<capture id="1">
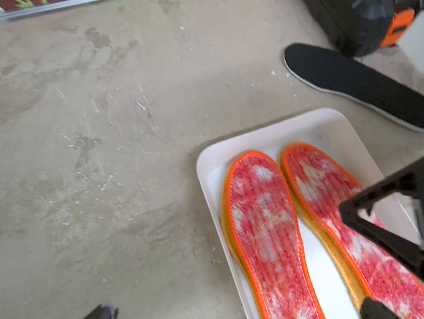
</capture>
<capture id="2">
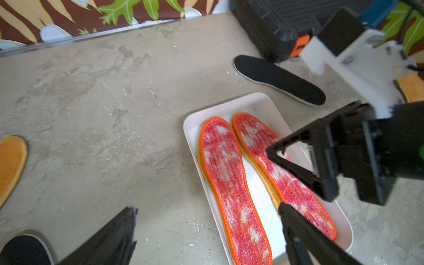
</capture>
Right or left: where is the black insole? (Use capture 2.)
right
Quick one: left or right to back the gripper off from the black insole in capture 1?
left
